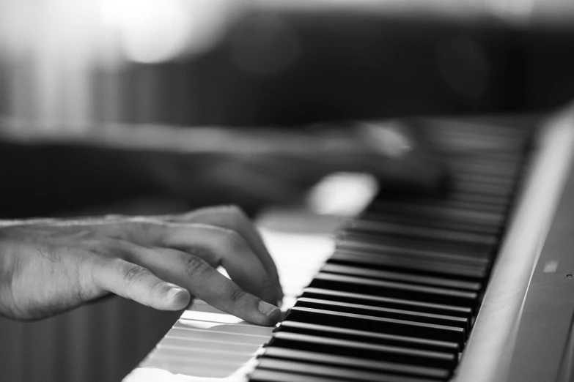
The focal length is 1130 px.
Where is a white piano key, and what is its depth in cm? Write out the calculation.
Pixel: (217, 336)
Edge pixels: (169, 332), (267, 337)
Size in pixels = √((267 - 169)² + (337 - 332)²) = 98 px
True size ≈ 4.9 cm
Distance from the camera = focal length · true size / size in pixels = 1130 · 4.9 / 98 = 56.5 cm
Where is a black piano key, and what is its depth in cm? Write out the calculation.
Pixel: (358, 363)
Edge pixels: (265, 351), (449, 375)
Size in pixels = √((449 - 265)² + (375 - 351)²) = 186 px
True size ≈ 8.7 cm
Distance from the camera = focal length · true size / size in pixels = 1130 · 8.7 / 186 = 52.9 cm
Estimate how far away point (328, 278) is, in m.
0.626
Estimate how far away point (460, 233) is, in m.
0.734
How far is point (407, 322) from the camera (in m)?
0.576
